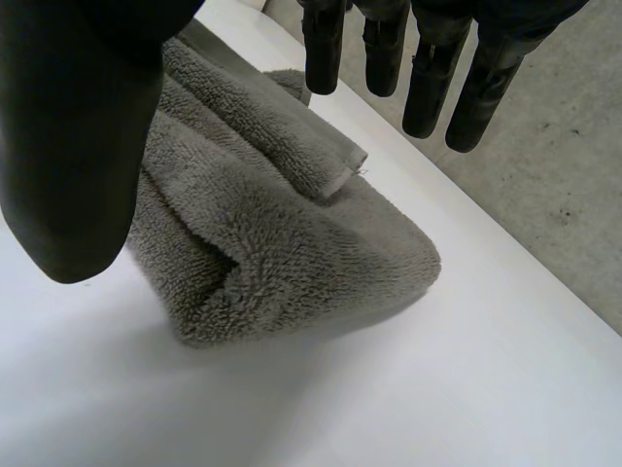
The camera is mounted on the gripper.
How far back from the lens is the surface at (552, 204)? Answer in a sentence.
That's 22.5 inches.
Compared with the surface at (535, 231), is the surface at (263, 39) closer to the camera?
no
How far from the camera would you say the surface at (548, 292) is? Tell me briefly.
19.4 inches.
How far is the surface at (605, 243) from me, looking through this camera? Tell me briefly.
Roughly 20.9 inches.
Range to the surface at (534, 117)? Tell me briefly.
22.7 inches.
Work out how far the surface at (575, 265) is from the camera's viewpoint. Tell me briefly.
21.9 inches, roughly.
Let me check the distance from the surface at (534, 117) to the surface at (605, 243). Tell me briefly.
Roughly 8.2 inches in a straight line.
